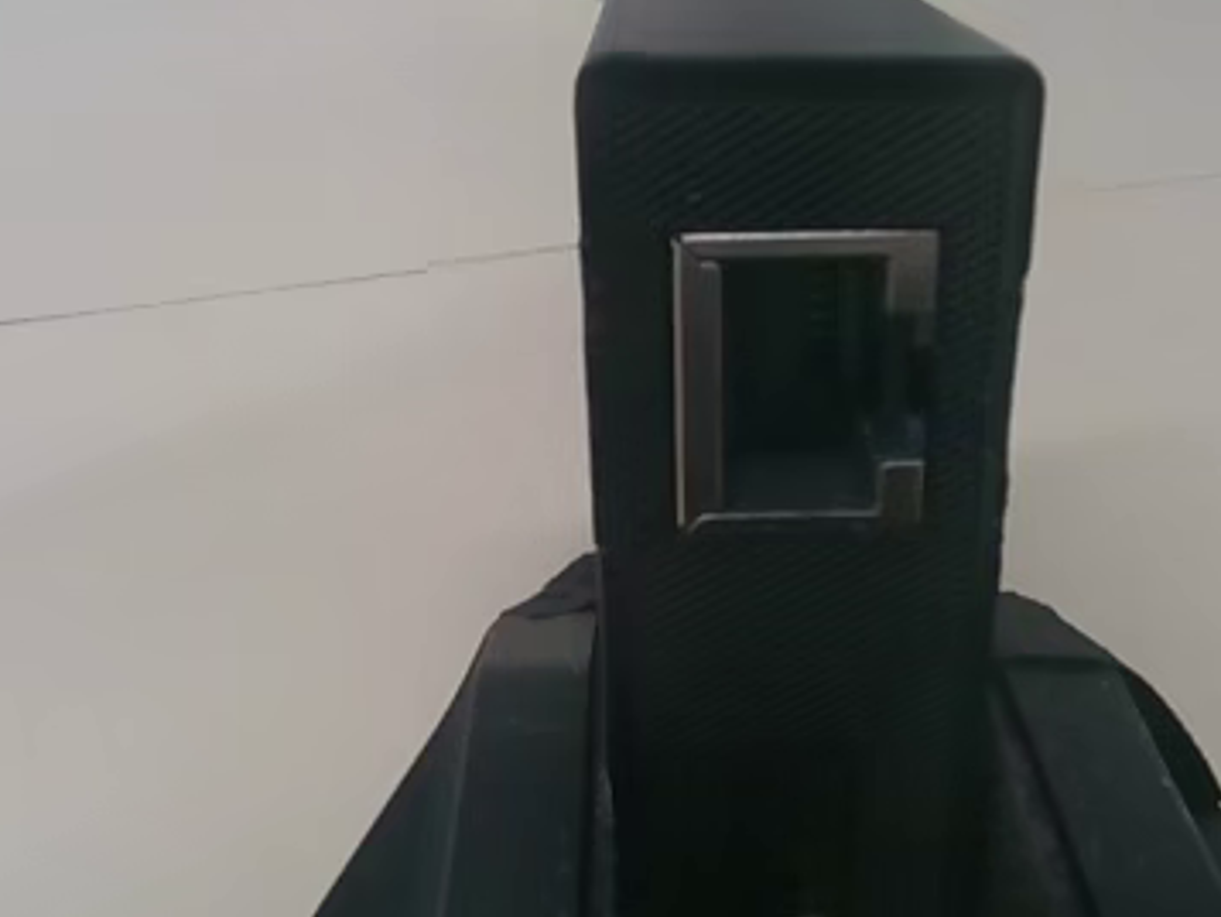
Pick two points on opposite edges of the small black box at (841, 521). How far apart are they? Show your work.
Physical size: about 2.1 cm
Opposite edges: (596, 521), (1000, 521)
Apparent size = 1000 - 596 = 404 px
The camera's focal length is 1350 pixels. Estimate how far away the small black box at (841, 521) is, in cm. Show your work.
Distance = focal length * physical size / apparent size = 1350 * 2.1 / 404 = 7.0 cm
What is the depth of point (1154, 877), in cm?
6.3
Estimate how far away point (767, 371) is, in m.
0.07
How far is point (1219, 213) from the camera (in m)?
0.20
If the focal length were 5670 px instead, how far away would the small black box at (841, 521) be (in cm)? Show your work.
Distance = focal length * physical size / apparent size = 5670 * 2.1 / 404 = 29.5 cm
